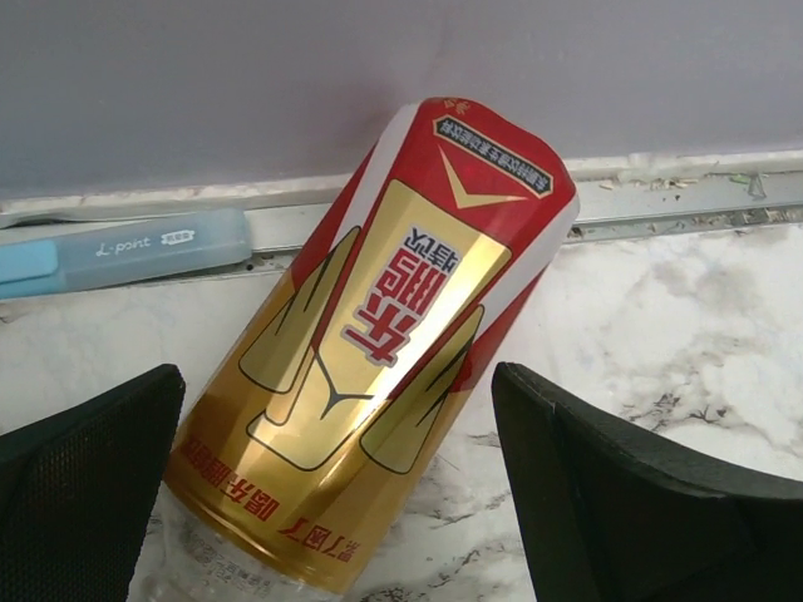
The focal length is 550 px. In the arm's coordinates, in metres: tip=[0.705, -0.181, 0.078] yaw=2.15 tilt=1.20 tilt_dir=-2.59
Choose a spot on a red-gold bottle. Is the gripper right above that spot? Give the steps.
Red-gold bottle: pixel (325, 410)
Spot straight below the gripper: (335, 375)
Gap right in the image ≈ -0.003 m
Gap up in the image ≈ -0.011 m
Image right, in the arm's axes = (cos(yaw), sin(yaw)) = (cos(2.15), sin(2.15)) = (-0.547, 0.837)
Image up, in the arm's axes = (-sin(yaw), cos(yaw)) = (-0.837, -0.547)
Move = gap right * image right + gap up * image up = -0.003 * (-0.547, 0.837) + (-0.011) * (-0.837, -0.547) = (0.011, 0.004) m
New position = tip + move = (0.705, -0.181) + (0.011, 0.004) = (0.716, -0.177) m
Distance to move = sqrt(0.011^2 + 0.004^2) = 0.012 m
Lined up (within 0.02 m)? 0.012 < 0.02, so yes
